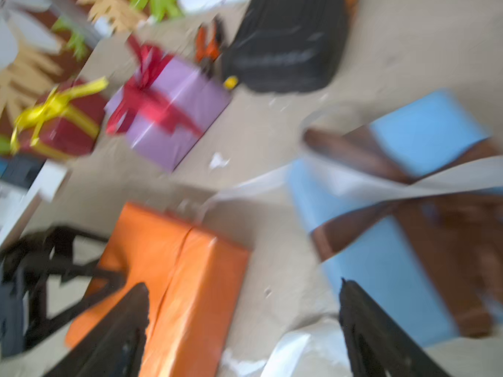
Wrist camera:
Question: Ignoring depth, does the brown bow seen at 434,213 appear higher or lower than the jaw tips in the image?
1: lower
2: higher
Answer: 2

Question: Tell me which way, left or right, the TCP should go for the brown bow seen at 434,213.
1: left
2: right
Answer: 2

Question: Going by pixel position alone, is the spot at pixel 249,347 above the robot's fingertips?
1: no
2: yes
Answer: 1

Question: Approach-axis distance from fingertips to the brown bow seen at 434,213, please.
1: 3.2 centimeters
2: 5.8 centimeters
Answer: 2

